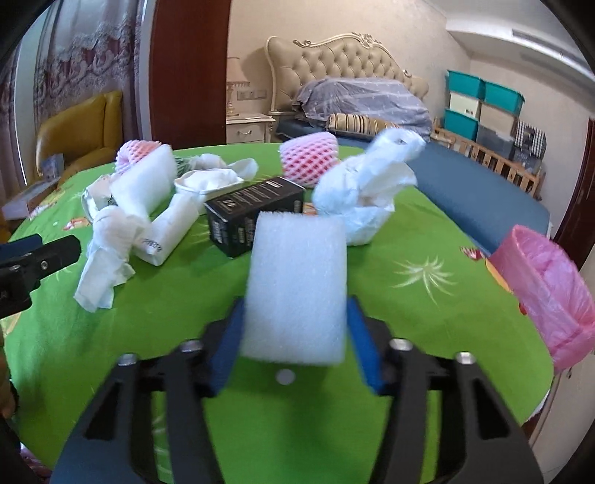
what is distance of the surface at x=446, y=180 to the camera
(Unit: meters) About 0.838 meters
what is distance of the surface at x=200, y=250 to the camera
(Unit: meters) About 0.192 meters
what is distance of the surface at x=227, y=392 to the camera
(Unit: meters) About 0.103 meters
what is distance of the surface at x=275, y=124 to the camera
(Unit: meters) About 1.781 meters
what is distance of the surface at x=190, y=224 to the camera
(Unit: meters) About 0.206 meters
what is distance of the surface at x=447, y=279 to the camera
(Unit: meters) About 0.181 meters
